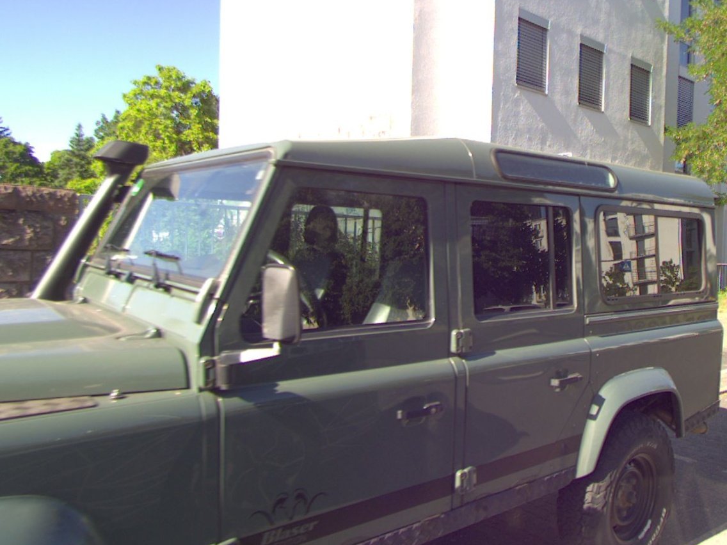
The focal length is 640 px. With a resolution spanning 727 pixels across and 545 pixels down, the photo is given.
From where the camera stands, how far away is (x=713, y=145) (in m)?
19.1

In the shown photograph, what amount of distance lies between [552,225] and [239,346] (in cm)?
172

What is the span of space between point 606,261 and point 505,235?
528 millimetres

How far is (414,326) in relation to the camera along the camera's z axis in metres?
3.43

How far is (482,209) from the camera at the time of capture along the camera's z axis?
8.05ft

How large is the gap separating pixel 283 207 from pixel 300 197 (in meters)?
0.10

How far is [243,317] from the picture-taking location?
3.40 m

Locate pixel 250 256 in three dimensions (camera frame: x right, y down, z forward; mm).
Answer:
(-382, -53, 2251)

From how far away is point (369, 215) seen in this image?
83.4 inches

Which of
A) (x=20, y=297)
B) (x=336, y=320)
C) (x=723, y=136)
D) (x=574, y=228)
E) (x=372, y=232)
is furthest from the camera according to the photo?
(x=723, y=136)

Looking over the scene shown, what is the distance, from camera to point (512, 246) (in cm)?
314

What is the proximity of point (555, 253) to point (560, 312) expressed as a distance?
14.0 inches

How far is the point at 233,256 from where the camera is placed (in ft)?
6.17

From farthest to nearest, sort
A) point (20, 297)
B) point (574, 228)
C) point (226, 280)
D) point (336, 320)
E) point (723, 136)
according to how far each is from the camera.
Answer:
point (723, 136) → point (336, 320) → point (574, 228) → point (20, 297) → point (226, 280)

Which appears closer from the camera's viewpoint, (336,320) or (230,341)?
(336,320)

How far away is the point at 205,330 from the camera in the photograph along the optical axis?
3352 millimetres

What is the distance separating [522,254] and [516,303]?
24 centimetres

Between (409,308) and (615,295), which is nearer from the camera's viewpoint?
(615,295)

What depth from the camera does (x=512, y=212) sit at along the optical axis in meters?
2.56

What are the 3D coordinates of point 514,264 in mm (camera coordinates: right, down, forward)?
(733, -38, 2997)

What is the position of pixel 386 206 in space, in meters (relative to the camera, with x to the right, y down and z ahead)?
(0.10, -0.26, 2.61)

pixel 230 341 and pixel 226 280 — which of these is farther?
pixel 230 341

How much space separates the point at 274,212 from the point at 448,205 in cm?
76
